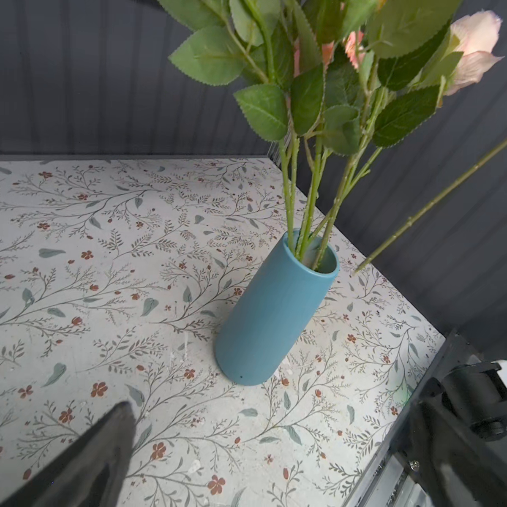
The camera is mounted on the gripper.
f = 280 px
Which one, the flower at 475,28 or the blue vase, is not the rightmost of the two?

the blue vase

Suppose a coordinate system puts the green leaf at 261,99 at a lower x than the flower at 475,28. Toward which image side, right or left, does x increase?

right

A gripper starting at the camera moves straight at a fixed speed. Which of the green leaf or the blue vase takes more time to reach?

the blue vase

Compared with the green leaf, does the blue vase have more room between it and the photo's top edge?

yes

